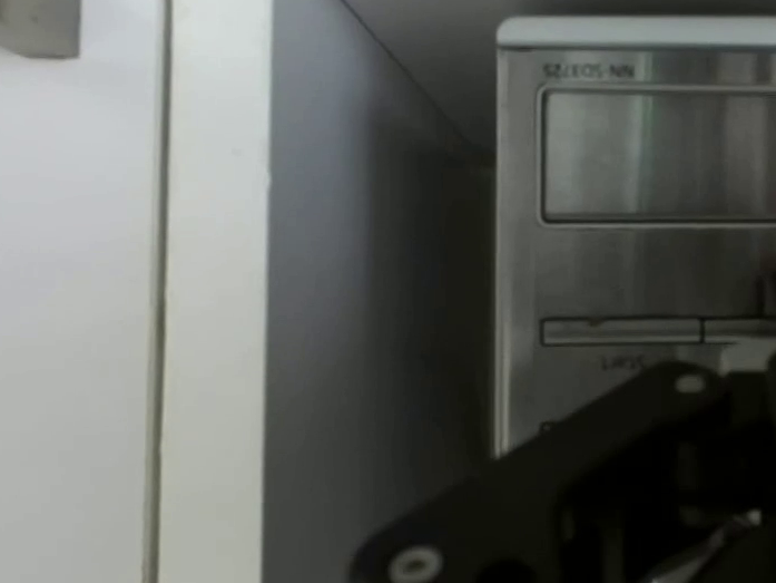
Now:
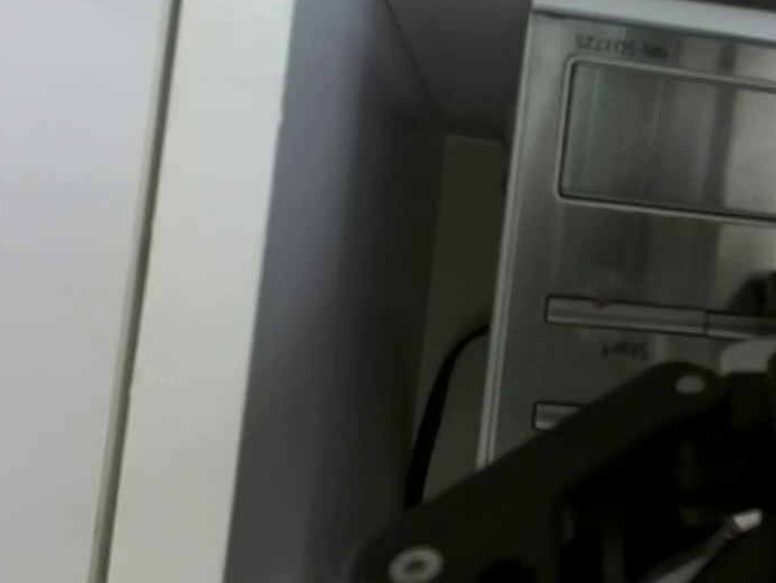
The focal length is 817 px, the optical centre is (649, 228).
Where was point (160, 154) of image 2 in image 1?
[167, 226]
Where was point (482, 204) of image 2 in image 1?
hidden
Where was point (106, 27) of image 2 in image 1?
[107, 116]
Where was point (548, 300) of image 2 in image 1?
[542, 323]
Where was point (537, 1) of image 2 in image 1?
[501, 38]
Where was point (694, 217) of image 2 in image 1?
[680, 228]
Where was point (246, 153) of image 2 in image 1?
[243, 216]
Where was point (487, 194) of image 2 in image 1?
hidden
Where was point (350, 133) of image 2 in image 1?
[361, 183]
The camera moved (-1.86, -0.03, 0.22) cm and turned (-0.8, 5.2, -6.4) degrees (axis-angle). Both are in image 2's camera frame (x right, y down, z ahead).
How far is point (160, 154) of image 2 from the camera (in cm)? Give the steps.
In image 1: (167, 226)
Lens distortion: small
Without the rotation = (167, 226) rotated by (0.8, -5.2, 6.4) degrees = (65, 153)
Parallax in x = 65 - 160 = -95 px
Pixels from centre = 65 - 649 = -584 px
Depth = (focal length * move right - pixels from centre * move ahead) / parallax = (817 * (-1.86) - (-584) * 0.22) / (-95) = (-1519.62 - (-128.48)) / (-95) = -1391.14 / (-95) = 14.6 cm
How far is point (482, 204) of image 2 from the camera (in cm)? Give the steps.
In image 1: hidden, so can't triangulate
Estimated depth: about 50.5 cm
